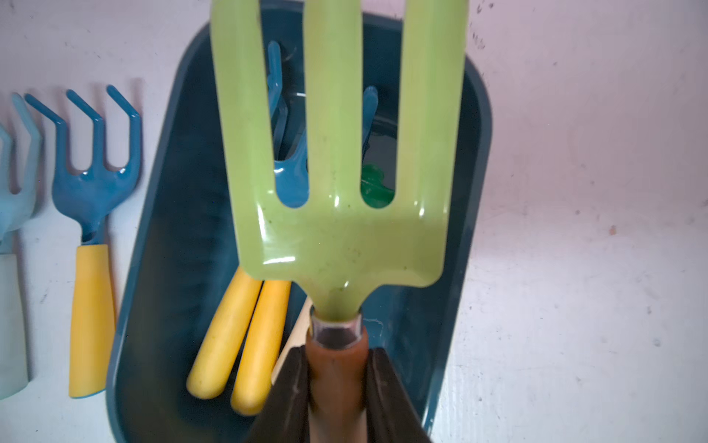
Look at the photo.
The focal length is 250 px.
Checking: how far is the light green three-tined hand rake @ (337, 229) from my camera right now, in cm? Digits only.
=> 7.4
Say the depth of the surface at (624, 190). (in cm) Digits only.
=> 17.6
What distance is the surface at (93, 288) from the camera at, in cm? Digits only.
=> 18.9
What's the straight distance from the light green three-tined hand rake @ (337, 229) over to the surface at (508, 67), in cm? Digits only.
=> 19.9
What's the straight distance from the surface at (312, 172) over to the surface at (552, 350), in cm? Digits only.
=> 21.4
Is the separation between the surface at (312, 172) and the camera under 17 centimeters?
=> Yes
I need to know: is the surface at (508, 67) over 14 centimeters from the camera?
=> Yes
